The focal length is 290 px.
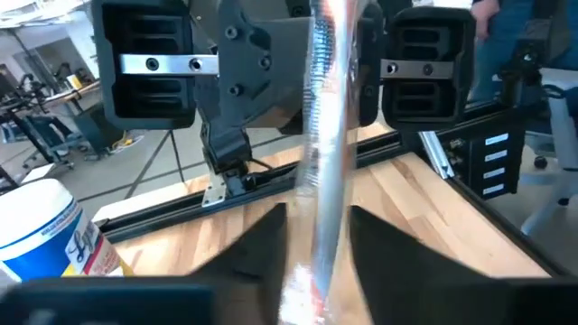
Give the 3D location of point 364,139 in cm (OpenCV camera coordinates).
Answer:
(14.7, -5.5, 59.4)

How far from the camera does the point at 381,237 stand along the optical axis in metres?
0.078

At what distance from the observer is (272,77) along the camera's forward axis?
0.130m

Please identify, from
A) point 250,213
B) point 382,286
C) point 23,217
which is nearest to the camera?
point 382,286

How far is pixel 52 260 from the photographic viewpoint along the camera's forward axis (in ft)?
1.170

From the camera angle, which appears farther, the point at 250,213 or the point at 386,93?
the point at 250,213

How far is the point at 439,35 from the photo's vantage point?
0.150m

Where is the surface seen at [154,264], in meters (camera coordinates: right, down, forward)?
(-0.225, 0.161, 0.478)

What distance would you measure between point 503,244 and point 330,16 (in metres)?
0.387

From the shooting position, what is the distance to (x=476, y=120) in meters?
0.564

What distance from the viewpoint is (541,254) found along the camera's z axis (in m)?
0.323

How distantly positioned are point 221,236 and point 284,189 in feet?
0.469

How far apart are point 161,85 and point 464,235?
0.389 meters

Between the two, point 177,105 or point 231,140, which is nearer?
point 177,105

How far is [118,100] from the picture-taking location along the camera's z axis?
0.135m

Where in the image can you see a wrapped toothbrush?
[327,162]

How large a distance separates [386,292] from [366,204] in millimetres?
407

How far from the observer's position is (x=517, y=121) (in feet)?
1.854
